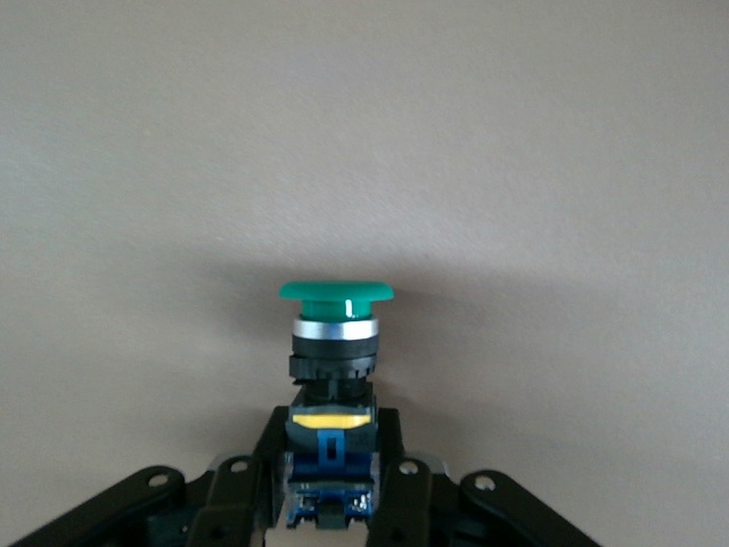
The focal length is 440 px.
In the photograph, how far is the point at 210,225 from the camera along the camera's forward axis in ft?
0.59

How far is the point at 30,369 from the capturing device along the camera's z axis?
0.18 meters

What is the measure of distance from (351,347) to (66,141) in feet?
0.49

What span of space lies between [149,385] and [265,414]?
5.0 cm

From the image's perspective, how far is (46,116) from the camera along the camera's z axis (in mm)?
182

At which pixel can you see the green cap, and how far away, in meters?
(337, 295), 0.138 meters

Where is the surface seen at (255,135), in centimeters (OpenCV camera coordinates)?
(-4.5, -5.7, 17.9)

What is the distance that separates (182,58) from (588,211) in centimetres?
17.6

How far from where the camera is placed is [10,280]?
7.23 inches

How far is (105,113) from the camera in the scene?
181 millimetres

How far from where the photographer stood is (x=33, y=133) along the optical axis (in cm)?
18.2

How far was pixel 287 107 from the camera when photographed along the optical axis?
0.18m

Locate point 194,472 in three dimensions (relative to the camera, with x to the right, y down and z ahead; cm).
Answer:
(-7.2, 8.2, 18.2)

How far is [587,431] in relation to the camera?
176mm

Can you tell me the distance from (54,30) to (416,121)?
155mm
